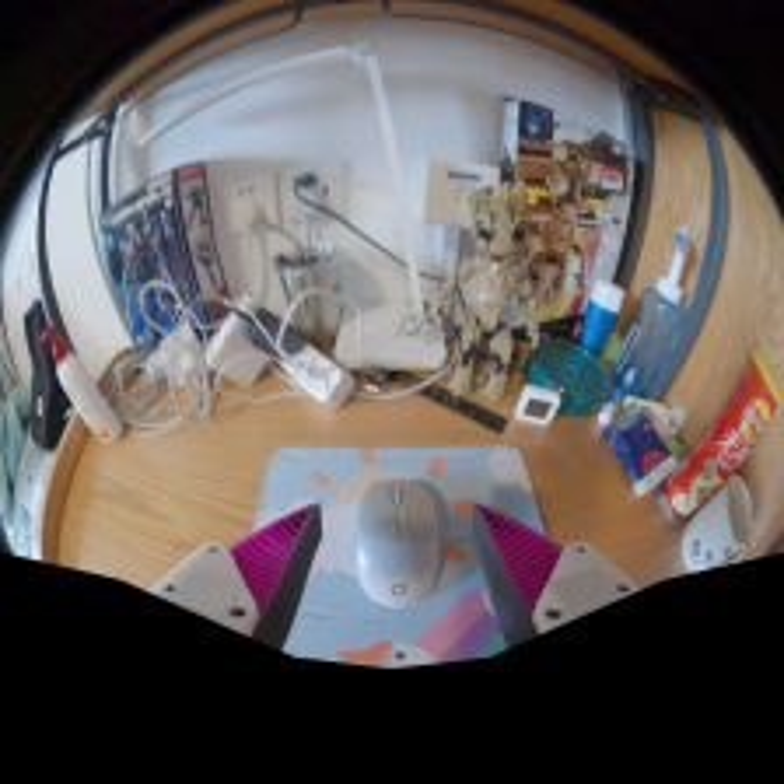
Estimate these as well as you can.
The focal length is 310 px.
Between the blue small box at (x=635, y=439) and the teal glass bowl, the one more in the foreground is the blue small box.
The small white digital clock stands 1.7 inches high.
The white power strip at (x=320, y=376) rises 1.9 inches from the table.
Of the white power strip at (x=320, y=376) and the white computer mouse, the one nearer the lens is the white computer mouse.
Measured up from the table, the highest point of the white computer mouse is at 2.2 inches.
